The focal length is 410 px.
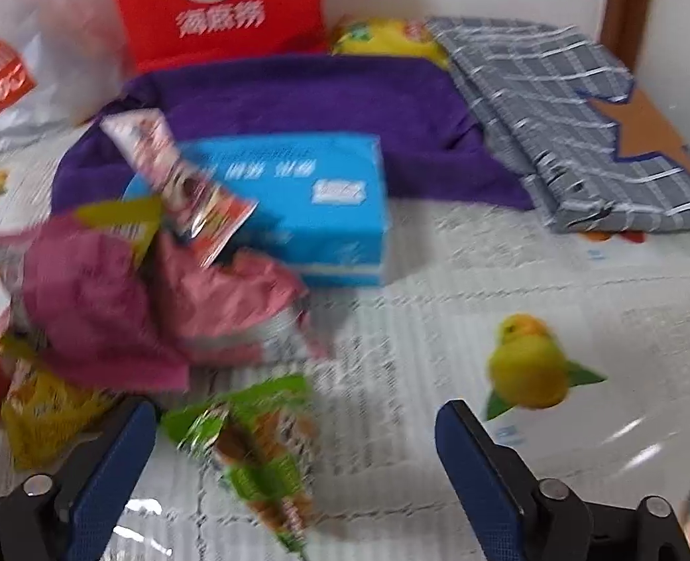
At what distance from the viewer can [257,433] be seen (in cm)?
13.5

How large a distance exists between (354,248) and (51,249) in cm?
15.0

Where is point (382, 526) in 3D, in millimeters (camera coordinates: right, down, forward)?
(20, 110, 160)

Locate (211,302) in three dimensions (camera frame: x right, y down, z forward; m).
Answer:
(-0.059, 0.009, 0.173)

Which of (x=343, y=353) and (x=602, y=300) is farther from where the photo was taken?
(x=602, y=300)

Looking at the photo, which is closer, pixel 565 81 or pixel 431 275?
pixel 431 275

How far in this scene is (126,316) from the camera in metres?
0.158

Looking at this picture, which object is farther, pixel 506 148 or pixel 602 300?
pixel 506 148

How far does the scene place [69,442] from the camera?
163 mm

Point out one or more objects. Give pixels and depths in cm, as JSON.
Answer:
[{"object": "fruit-print table", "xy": [585, 266], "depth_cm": 26.1}, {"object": "blue box", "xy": [319, 213], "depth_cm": 20.5}, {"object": "green packet", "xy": [260, 452], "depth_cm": 13.4}]

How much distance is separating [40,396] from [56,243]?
2.78 inches

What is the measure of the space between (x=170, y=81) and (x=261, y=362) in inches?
14.63

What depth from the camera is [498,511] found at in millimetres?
73

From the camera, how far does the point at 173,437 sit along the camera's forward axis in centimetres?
16.3

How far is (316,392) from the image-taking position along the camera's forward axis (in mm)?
203

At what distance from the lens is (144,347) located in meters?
0.167

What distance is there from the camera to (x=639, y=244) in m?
0.278

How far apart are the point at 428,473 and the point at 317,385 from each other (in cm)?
7.3
